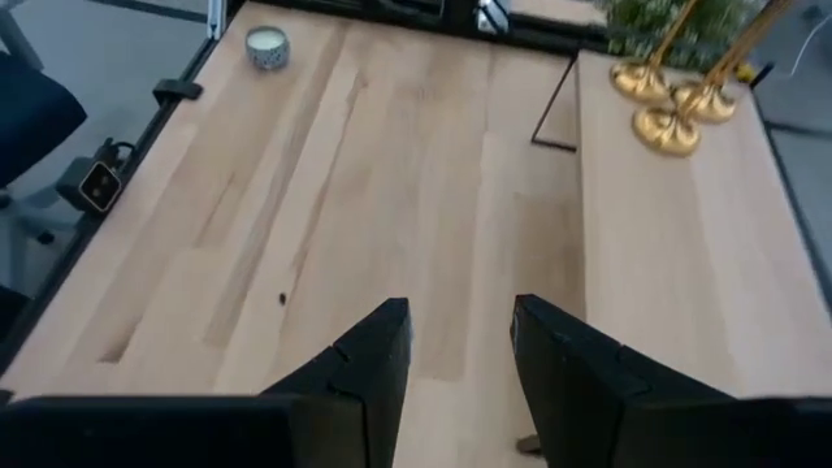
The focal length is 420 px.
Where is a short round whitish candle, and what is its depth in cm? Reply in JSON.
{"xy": [267, 40], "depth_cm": 60.6}
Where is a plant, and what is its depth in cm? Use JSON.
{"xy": [703, 51], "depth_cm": 51.8}
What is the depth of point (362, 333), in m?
0.079
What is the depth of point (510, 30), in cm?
70.7
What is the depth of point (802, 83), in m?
2.241
